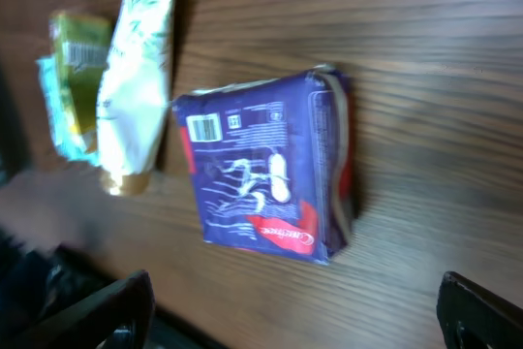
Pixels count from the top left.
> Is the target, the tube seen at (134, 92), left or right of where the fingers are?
left
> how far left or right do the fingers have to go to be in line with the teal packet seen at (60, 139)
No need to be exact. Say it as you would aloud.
left two hundred eighty-five millimetres
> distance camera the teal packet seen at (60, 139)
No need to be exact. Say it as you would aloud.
three hundred seventy-seven millimetres
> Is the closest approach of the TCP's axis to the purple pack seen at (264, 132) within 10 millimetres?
no
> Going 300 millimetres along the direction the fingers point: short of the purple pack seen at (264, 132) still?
no
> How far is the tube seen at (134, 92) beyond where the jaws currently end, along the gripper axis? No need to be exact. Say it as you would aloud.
two hundred thirteen millimetres
